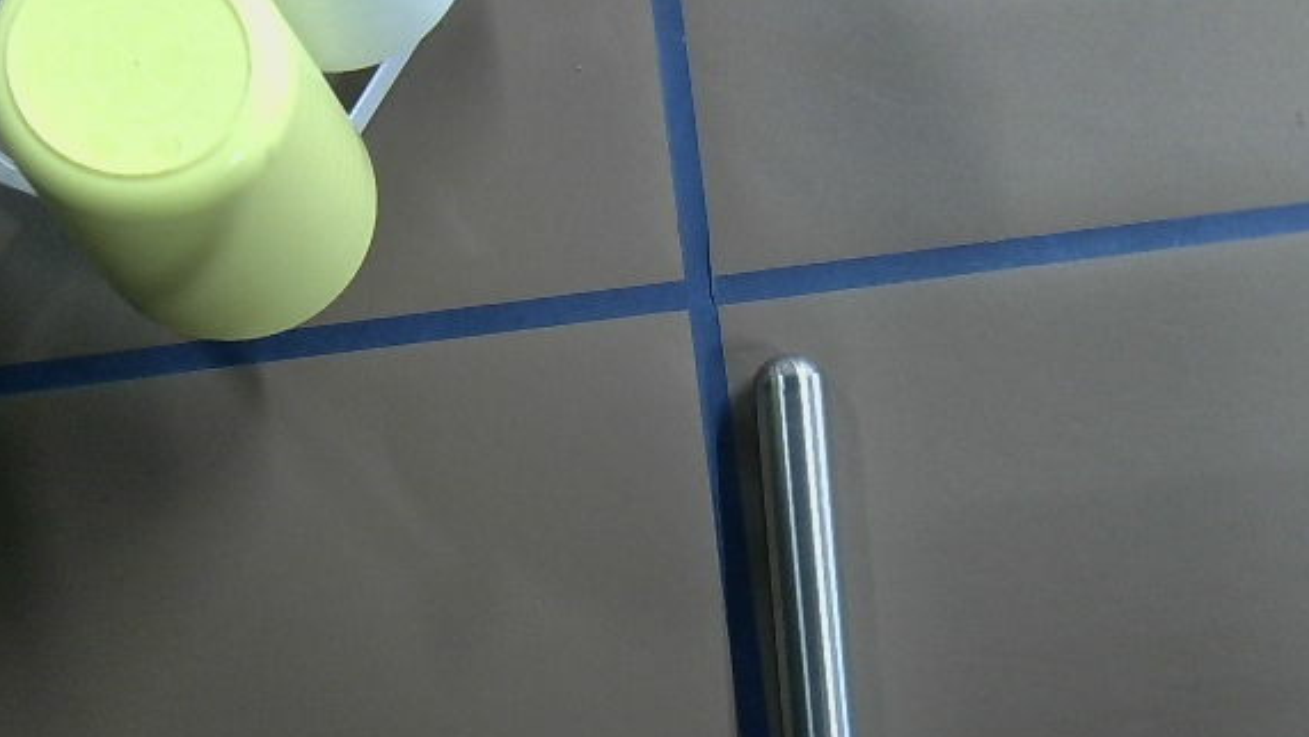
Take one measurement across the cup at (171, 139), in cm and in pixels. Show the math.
True size ≈ 5.8 cm
Edge pixels: (60, 221), (301, 46)
Size in pixels = √((301 - 60)² + (221 - 46)²) = 298 px
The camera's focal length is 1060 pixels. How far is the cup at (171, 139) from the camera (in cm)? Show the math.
Depth = focal length · true size / size in pixels = 1060 · 5.8 / 298 = 20.6 cm
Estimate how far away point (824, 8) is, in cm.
35.0
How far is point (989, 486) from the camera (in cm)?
35.5
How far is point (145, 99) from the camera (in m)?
0.198
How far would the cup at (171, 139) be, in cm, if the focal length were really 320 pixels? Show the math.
Depth = focal length · true size / size in pixels = 320 · 5.8 / 298 = 6.2 cm
